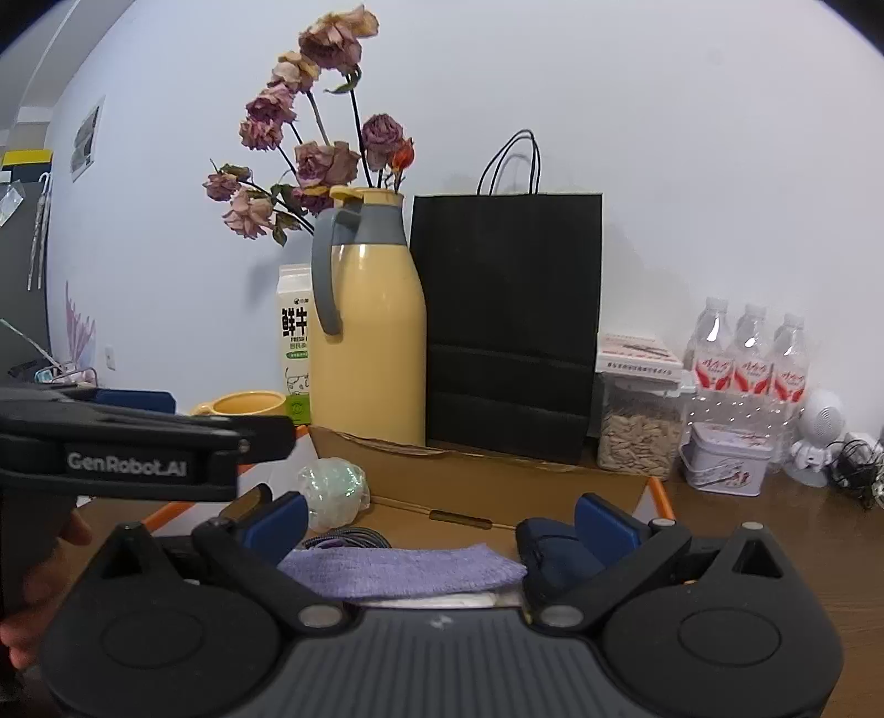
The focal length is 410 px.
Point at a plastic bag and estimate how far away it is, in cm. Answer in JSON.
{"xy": [332, 487], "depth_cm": 32.6}
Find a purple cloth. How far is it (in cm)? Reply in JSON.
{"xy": [345, 571], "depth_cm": 21.3}
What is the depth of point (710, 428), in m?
0.44
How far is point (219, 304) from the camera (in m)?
0.84
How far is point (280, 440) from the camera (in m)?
0.15
